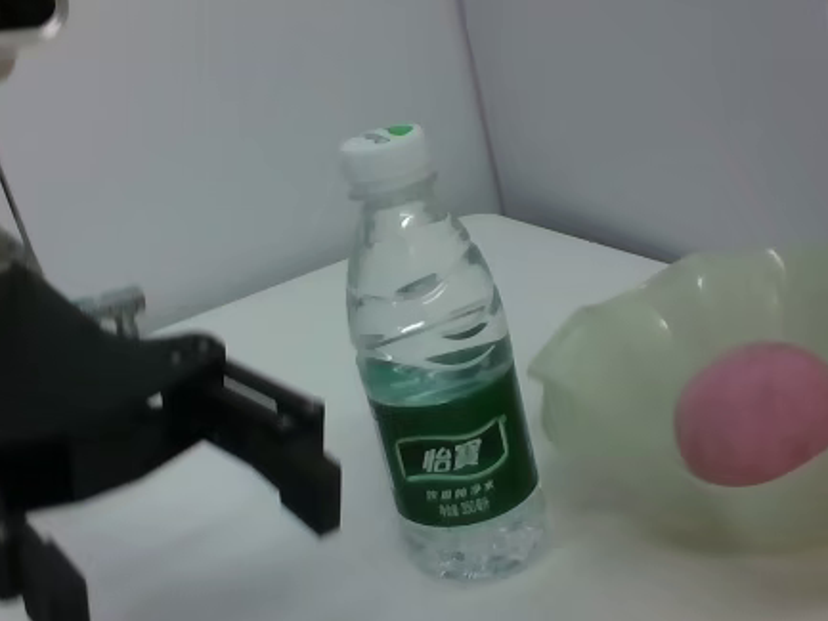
- ok so the fruit plate and the peach, which one is further away from the camera in this shot
(a) the peach
(b) the fruit plate
- (b) the fruit plate
- Looking at this picture, how long is the bottle?
(a) 18 cm
(b) 33 cm
- (a) 18 cm
- Find the true width of the bottle.
(a) 9 cm
(b) 26 cm
(c) 6 cm
(d) 16 cm
- (c) 6 cm
